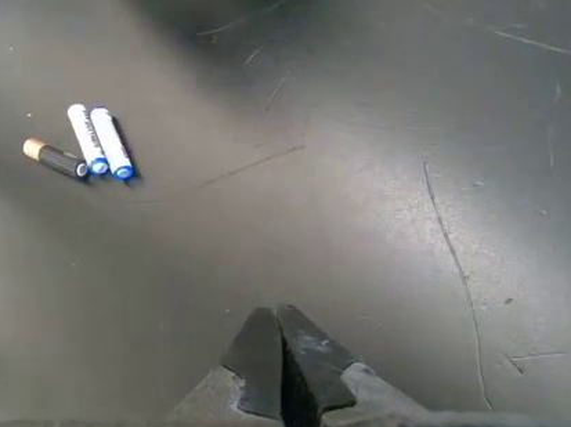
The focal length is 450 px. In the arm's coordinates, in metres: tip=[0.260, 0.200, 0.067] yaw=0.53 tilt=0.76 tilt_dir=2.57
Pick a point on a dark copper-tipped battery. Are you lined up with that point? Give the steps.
Dark copper-tipped battery: at (50, 156)
Where the gripper would land if lowered vertically: (328, 351)
Error right in the image: about -0.135 m
Error up in the image: about 0.104 m
Image right, in the arm's axes = (cos(yaw), sin(yaw)) = (cos(0.53), sin(0.53)) = (0.863, 0.506)
Image up, in the arm's axes = (-sin(yaw), cos(yaw)) = (-0.506, 0.863)
Move = error right * image right + error up * image up = -0.135 * (0.863, 0.506) + 0.104 * (-0.506, 0.863) = (-0.169, 0.021) m
New position = tip + move = (0.260, 0.200) + (-0.169, 0.021) = (0.091, 0.221) m
Distance to move = sqrt((-0.169)^2 + 0.021^2) = 0.170 m
Lined up (within 0.02 m)? 0.170 >= 0.02, so no
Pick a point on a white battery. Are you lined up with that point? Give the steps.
White battery: at (85, 131)
Where the gripper would land if lowered vertically: (328, 351)
Error right in the image: about -0.114 m
Error up in the image: about 0.113 m
Image right, in the arm's axes = (cos(yaw), sin(yaw)) = (cos(0.53), sin(0.53)) = (0.863, 0.506)
Image up, in the arm's axes = (-sin(yaw), cos(yaw)) = (-0.506, 0.863)
Move = error right * image right + error up * image up = -0.114 * (0.863, 0.506) + 0.113 * (-0.506, 0.863) = (-0.156, 0.040) m
New position = tip + move = (0.260, 0.200) + (-0.156, 0.040) = (0.104, 0.240) m
Distance to move = sqrt((-0.156)^2 + 0.040^2) = 0.161 m
Lined up (within 0.02 m)? 0.161 >= 0.02, so no
